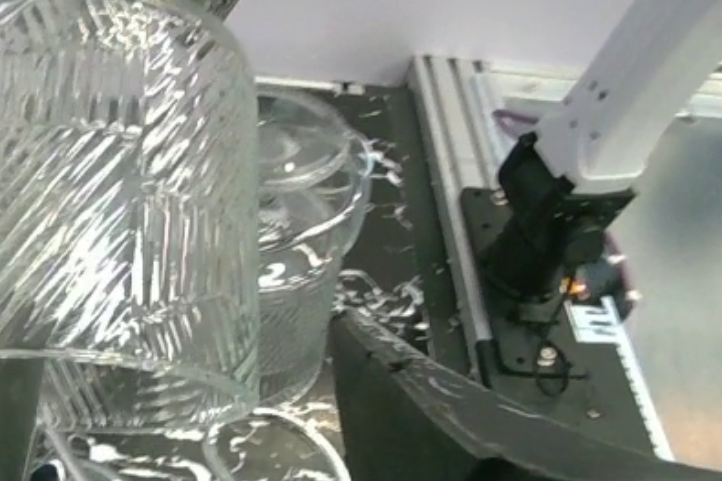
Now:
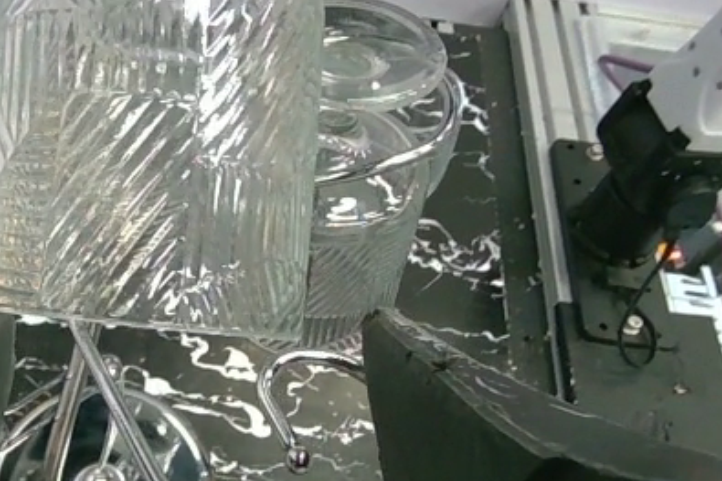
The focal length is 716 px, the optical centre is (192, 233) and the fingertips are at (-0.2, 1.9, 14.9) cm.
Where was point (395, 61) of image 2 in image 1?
[306, 143]
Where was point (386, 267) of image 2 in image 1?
[313, 325]
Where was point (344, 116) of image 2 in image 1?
[263, 193]
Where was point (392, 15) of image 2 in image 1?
[300, 101]
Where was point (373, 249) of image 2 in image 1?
[300, 309]
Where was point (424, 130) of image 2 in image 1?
[338, 194]
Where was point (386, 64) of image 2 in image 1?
[298, 147]
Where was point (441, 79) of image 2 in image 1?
[346, 157]
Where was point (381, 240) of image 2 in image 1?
[306, 301]
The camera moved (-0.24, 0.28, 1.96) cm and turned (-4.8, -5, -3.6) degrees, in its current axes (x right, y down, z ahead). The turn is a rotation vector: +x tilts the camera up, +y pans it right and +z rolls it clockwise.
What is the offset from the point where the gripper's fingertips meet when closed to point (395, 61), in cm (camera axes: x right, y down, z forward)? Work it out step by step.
Same point in image 1: (306, 143)
Lens distortion: too large to triangulate
Depth by eye ≈ 20.9 cm
Right of the camera = (x - centre x) * depth / focal length = (395 - 192) * 20.9 / 716 = 5.9 cm
Down from the camera = (y - centre y) * depth / focal length = (61 - 233) * 20.9 / 716 = -5.0 cm
Offset = (right, down, depth) - fingertips = (5.9, -5.0, 20.9) - (-0.2, 1.9, 14.9) = (6.1, -6.9, 6.0) cm
Would the fingertips close on that exact spot? no
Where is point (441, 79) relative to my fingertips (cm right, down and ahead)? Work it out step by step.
Same point in image 1: (346, 157)
Lens distortion: too large to triangulate
Depth by eye ≈ 20.7 cm
Right of the camera = (x - centre x) * depth / focal length = (441 - 192) * 20.7 / 716 = 7.2 cm
Down from the camera = (y - centre y) * depth / focal length = (79 - 233) * 20.7 / 716 = -4.5 cm
Offset = (right, down, depth) - fingertips = (7.2, -4.5, 20.7) - (-0.2, 1.9, 14.9) = (7.4, -6.4, 5.8) cm
Would the fingertips close on that exact spot? no
